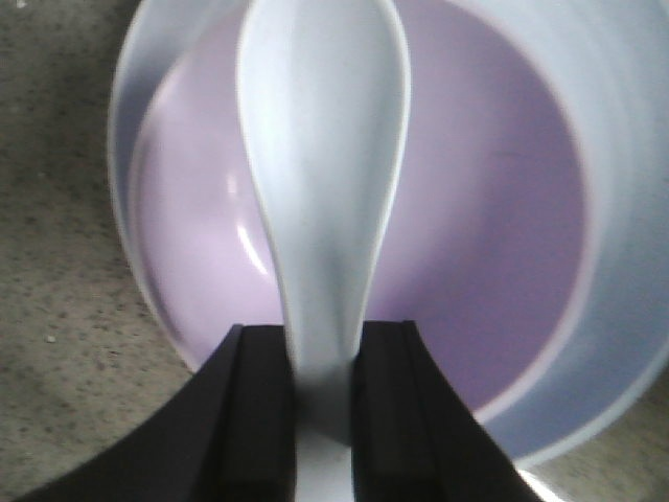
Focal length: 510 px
Question: Need depth of the spot at x=454, y=397 from the camera.
Answer: 3.4 inches.

Question: Please compute the straight-line distance between the spot at x=79, y=437 and the spot at x=435, y=384.
Answer: 6.7 inches.

Question: Depth to the spot at x=341, y=477, please.
Answer: 4.0 inches.

Question: Checking: how far is the spot at x=608, y=426 from my camera right now?
Answer: 9.1 inches.

